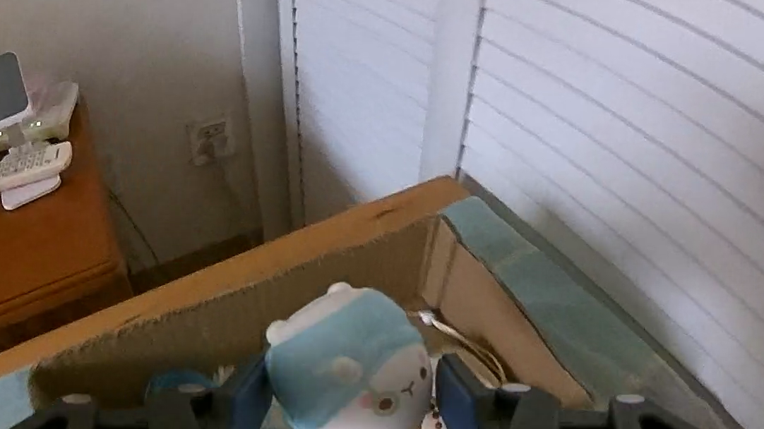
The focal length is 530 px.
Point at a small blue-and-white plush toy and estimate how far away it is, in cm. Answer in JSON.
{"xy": [347, 359], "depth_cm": 12.7}
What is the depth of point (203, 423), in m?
0.10
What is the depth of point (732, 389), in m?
0.27
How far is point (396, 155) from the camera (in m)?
0.62
